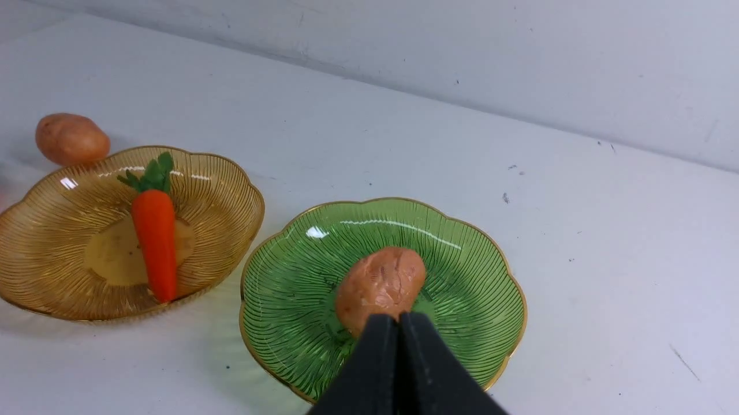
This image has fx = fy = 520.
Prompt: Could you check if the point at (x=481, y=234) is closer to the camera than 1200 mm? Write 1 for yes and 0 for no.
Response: 1

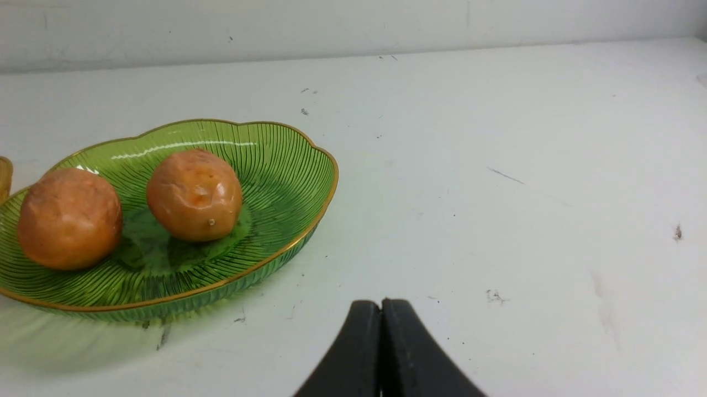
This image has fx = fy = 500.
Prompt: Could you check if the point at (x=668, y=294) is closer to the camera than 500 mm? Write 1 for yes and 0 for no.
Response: 1

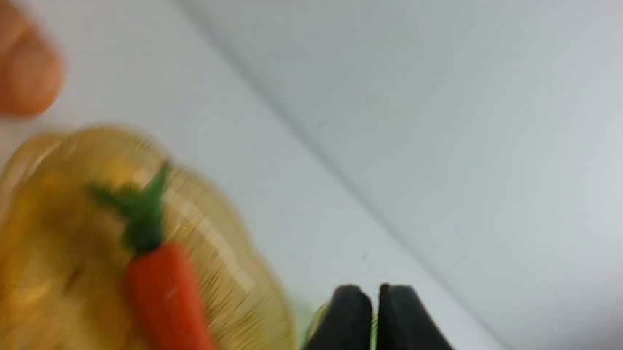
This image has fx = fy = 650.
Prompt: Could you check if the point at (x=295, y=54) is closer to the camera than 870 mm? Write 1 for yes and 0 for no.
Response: 1

